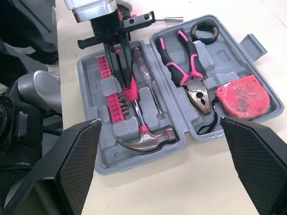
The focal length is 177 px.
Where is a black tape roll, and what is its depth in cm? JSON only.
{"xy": [203, 31], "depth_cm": 29.4}
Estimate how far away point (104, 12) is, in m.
0.185
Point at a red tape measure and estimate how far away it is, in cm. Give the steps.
Location: (242, 96)
Opposite edges: (225, 107), (265, 90)
Apparent size = √((265 - 225)² + (107 - 90)²) = 43 px
Actual size ≈ 5.8 cm
Distance from the camera = focal length × actual size / apparent size = 177 × 5.8 / 43 = 23.9 cm
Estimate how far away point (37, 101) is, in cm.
38.2
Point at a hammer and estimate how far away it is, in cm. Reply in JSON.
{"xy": [146, 136], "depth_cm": 22.3}
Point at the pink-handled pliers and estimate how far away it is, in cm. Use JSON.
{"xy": [197, 67], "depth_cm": 25.1}
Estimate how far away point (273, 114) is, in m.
0.211
